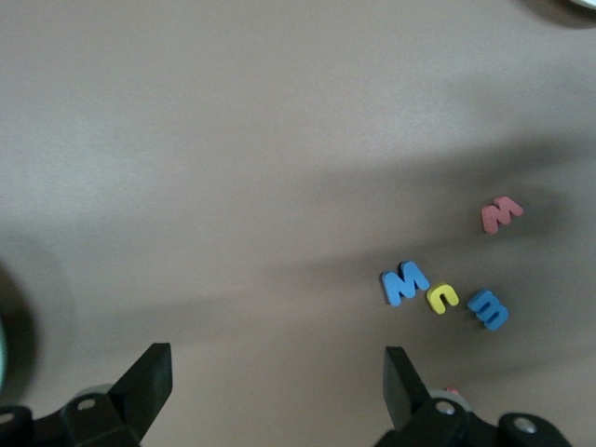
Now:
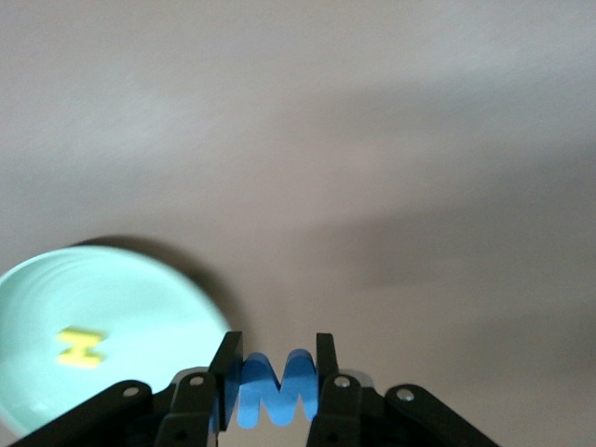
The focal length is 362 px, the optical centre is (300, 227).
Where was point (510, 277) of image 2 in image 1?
[286, 262]
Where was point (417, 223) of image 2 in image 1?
[189, 210]
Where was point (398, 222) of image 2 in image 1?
[171, 208]
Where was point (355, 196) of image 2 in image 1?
[128, 183]
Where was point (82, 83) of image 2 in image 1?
out of view
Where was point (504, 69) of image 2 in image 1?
[250, 74]
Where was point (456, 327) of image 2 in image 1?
[241, 312]
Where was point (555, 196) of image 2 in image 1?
[314, 185]
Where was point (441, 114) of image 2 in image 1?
[199, 110]
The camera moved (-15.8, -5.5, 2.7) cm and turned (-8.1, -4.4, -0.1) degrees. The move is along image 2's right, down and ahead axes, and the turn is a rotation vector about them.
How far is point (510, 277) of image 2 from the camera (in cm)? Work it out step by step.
In image 1: (286, 262)
Lens distortion: small
Without the rotation = (286, 262) rotated by (8.1, 4.4, 0.1) degrees = (314, 211)
Parallax in x = 314 - 510 = -196 px
Pixels from centre = 314 - 300 = 14 px
Depth = (focal length * move right - pixels from centre * move ahead) / parallax = (362 * (-15.8) - 14 * 2.7) / (-196) = (-5719.6 - 37.8) / (-196) = -5757.4 / (-196) = 29.4 cm
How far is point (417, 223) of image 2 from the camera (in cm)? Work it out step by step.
In image 1: (189, 210)
Lens distortion: small
Without the rotation = (189, 210) rotated by (8.1, 4.4, 0.1) degrees = (217, 159)
Parallax in x = 217 - 417 = -200 px
Pixels from centre = 217 - 300 = -83 px
Depth = (focal length * move right - pixels from centre * move ahead) / parallax = (362 * (-15.8) - (-83) * 2.7) / (-200) = (-5719.6 - (-224.1)) / (-200) = -5495.5 / (-200) = 27.5 cm
